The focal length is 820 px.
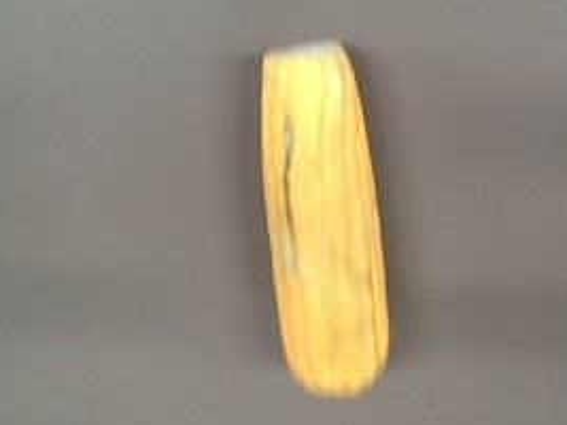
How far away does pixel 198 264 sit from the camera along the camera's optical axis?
1.326ft

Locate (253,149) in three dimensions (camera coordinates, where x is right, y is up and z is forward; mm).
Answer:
(-13, 29, 384)

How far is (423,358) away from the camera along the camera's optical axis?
0.407m

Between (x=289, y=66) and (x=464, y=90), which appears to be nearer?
(x=289, y=66)

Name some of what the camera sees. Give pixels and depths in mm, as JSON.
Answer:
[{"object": "corn", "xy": [328, 219], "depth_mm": 346}]

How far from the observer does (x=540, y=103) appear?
363 millimetres

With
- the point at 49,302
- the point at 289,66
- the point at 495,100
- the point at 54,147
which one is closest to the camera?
the point at 289,66

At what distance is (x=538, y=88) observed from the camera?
14.23 inches

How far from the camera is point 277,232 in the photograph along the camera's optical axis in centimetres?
35.5

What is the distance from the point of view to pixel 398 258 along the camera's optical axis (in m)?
0.393

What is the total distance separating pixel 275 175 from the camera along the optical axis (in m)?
0.348

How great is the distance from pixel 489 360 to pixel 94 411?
0.675 ft

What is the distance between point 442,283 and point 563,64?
117 mm

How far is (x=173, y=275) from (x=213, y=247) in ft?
0.082

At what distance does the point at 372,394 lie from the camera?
41.7 cm

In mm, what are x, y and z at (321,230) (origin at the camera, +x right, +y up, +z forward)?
(17, -8, 347)

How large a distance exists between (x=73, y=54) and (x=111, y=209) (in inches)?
2.88

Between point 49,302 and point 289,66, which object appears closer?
point 289,66
